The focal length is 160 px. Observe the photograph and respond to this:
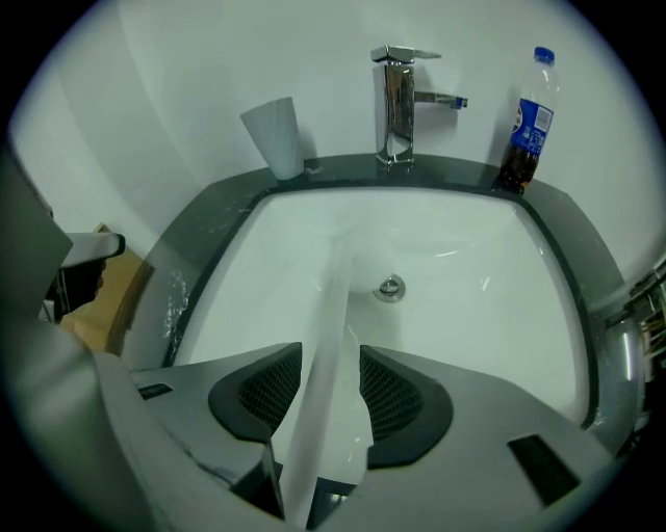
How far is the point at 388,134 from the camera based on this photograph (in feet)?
0.715

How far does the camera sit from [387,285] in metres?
0.278

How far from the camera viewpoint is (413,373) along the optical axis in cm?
6.1

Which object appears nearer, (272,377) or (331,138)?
(272,377)

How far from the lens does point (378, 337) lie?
23.7 centimetres

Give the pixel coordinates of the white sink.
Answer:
(501, 302)

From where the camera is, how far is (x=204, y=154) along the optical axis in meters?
0.301

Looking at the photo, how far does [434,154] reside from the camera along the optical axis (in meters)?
0.253

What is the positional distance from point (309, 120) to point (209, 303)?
365mm

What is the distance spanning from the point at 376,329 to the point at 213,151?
0.559 meters

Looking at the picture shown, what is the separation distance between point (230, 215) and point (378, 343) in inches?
12.95

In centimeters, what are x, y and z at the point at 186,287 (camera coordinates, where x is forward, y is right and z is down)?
(16.5, -19.6, 3.1)

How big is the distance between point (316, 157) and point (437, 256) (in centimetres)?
32.7

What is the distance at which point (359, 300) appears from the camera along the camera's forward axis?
27.4 centimetres

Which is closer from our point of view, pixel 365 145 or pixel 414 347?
pixel 414 347

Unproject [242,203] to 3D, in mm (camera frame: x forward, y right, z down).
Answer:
(255, -166, -112)

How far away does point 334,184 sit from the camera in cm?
24.3

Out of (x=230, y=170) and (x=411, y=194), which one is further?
(x=230, y=170)
